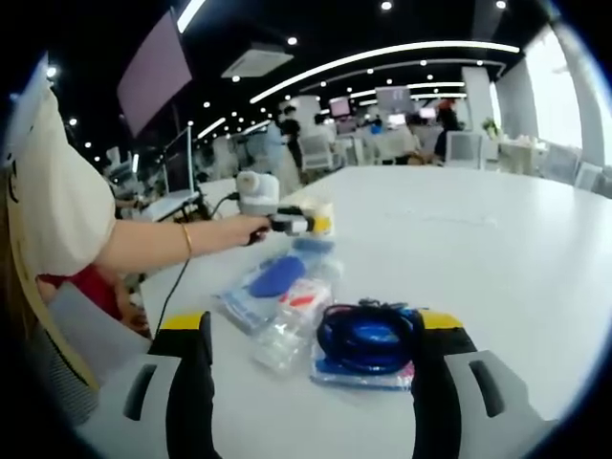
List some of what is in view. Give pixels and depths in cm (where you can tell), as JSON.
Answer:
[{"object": "coiled blue cable", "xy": [368, 342]}, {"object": "white counter", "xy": [497, 259]}, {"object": "paper cup", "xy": [317, 211], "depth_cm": 41.1}]

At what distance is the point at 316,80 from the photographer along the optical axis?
422.9 cm

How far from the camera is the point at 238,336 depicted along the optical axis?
0.802ft

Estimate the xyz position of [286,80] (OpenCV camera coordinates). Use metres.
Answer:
(-0.550, -3.334, 3.778)

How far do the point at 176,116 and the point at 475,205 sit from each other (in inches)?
44.18

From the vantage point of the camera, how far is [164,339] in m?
0.07

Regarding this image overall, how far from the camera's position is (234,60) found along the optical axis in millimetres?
2185

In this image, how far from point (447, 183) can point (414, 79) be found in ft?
17.96

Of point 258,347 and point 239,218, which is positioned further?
point 239,218

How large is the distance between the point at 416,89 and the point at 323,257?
5.91 m

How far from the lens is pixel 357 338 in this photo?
17.0 cm

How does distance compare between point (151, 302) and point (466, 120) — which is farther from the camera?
point (466, 120)

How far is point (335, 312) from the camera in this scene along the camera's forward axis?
0.717ft

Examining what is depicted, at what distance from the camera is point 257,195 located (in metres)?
0.32

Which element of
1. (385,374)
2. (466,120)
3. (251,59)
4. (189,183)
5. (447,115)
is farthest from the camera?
(447,115)

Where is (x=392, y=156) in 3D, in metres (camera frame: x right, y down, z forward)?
(1.076, -0.912, 2.401)

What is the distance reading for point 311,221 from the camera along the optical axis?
39.4 cm

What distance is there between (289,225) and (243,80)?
4.50m
